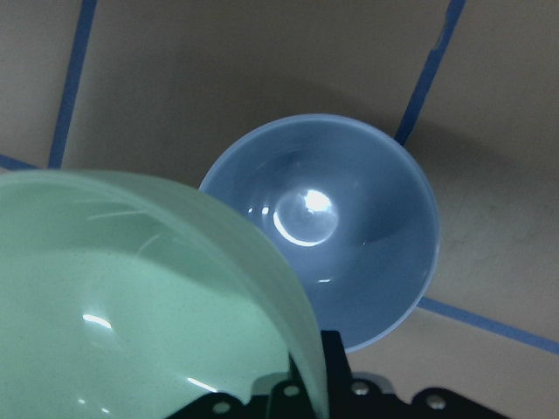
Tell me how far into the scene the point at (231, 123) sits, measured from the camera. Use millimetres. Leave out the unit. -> 296
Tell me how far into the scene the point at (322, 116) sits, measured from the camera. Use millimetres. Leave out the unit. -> 225
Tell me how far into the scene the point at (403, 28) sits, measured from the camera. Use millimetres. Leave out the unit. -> 279
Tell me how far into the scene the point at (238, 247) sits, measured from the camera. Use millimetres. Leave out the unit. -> 129
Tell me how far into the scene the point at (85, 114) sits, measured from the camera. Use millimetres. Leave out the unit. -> 297
